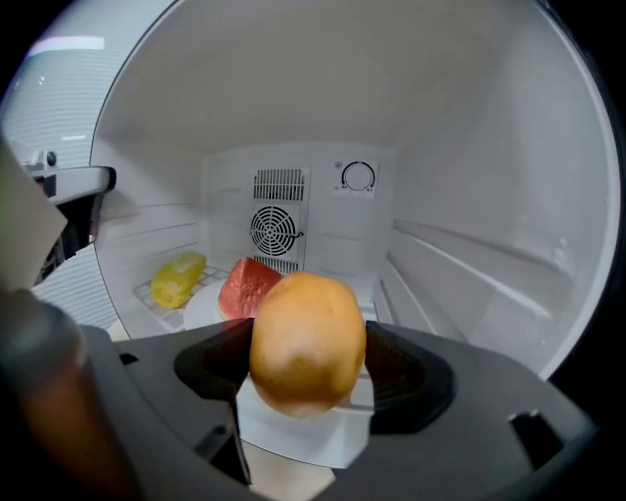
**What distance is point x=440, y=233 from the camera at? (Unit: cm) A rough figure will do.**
About 8 centimetres

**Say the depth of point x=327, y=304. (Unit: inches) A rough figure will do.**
About 3 inches

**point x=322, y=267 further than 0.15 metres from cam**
Yes

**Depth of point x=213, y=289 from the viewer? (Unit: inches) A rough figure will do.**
About 7 inches

